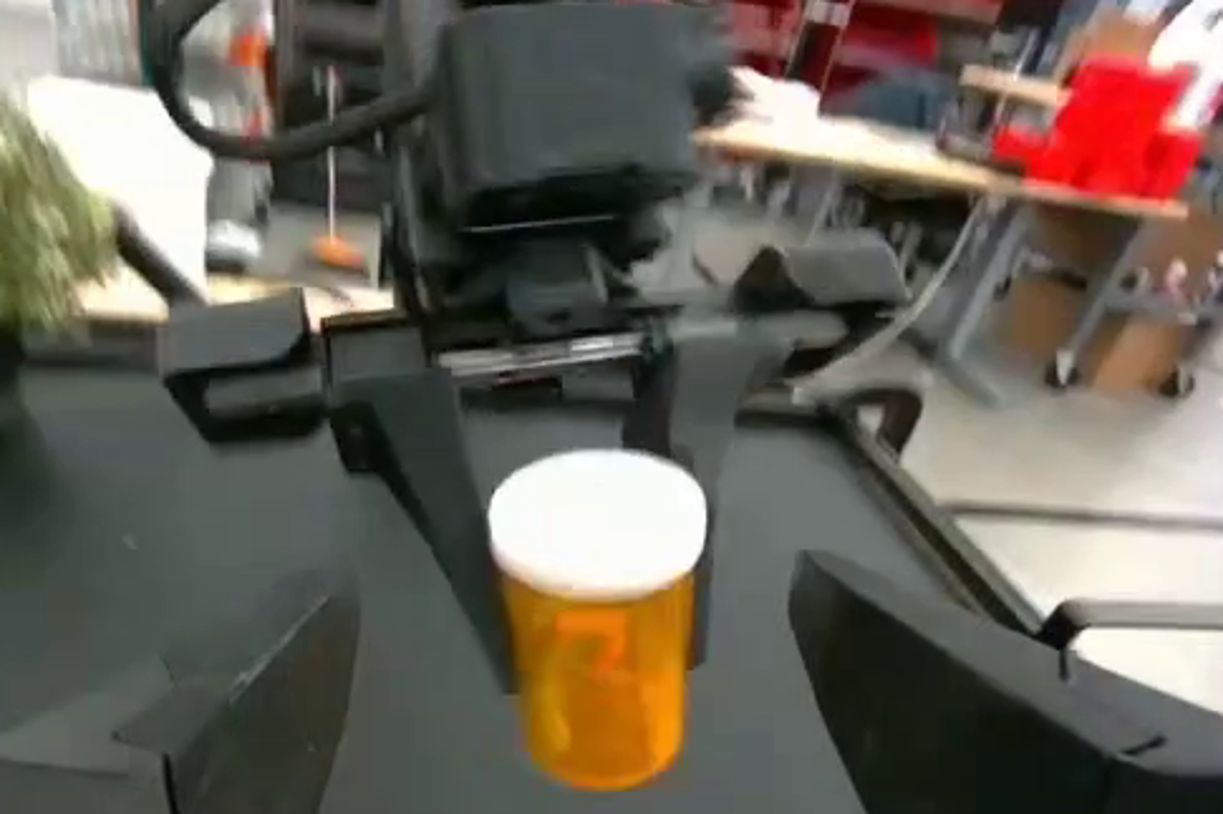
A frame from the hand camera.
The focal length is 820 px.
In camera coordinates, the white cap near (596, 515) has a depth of 16.2 centimetres.
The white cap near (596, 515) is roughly 4.2 centimetres across.
